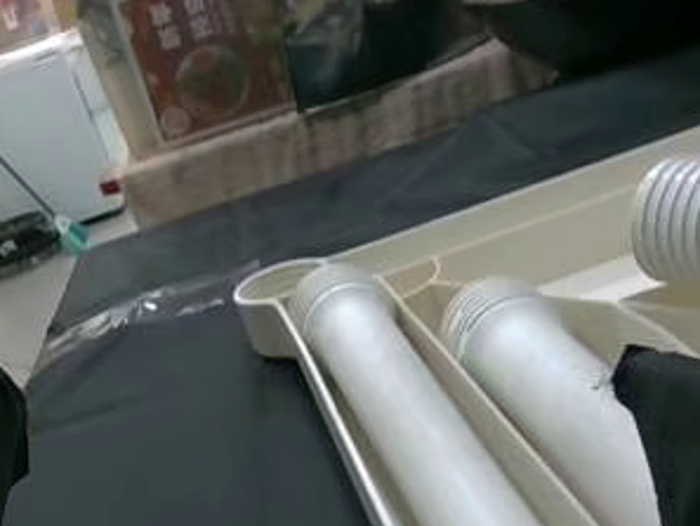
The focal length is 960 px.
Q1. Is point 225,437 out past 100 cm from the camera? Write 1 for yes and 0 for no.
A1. 0

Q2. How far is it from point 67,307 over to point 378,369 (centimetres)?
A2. 39

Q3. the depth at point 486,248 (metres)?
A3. 0.52

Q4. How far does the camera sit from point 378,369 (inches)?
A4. 16

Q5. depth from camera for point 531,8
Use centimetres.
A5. 91

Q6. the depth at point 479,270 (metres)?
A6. 0.52

